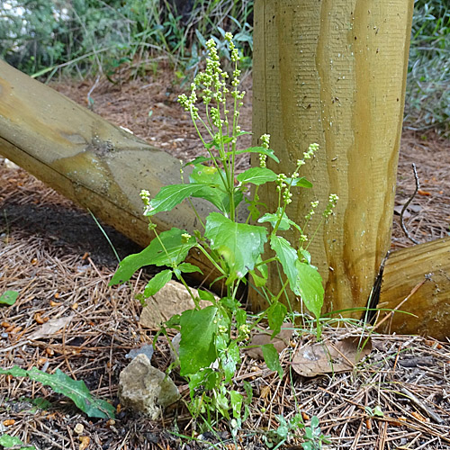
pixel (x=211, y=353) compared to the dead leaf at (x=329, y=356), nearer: Pixel (x=211, y=353).
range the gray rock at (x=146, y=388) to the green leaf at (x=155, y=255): 0.12 meters.
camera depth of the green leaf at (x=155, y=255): 0.49 meters.
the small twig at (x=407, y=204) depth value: 0.69 meters.
